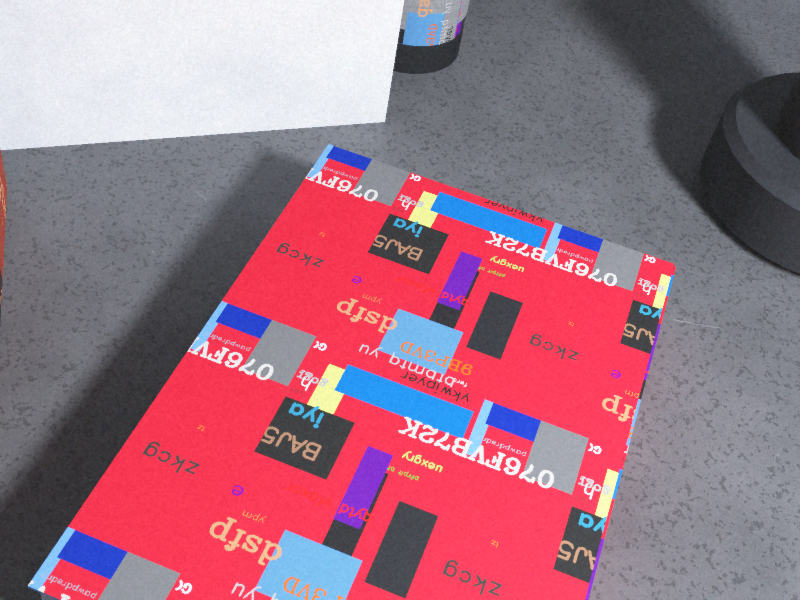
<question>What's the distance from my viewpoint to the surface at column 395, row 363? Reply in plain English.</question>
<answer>Looks like 13in.</answer>
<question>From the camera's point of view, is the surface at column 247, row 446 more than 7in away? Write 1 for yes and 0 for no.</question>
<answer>1</answer>
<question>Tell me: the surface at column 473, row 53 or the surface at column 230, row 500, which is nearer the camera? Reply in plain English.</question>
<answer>Closer: the surface at column 230, row 500</answer>
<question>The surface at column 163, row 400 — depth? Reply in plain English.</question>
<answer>The surface at column 163, row 400 sits about 12in away.</answer>
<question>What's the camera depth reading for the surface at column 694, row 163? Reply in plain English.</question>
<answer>18in from the camera.</answer>
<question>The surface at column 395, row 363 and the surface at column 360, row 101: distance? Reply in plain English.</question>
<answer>6in</answer>
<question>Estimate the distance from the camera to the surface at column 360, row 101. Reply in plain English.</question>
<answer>It's 18in away.</answer>
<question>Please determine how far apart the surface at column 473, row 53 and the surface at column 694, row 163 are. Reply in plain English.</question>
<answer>About 4in.</answer>
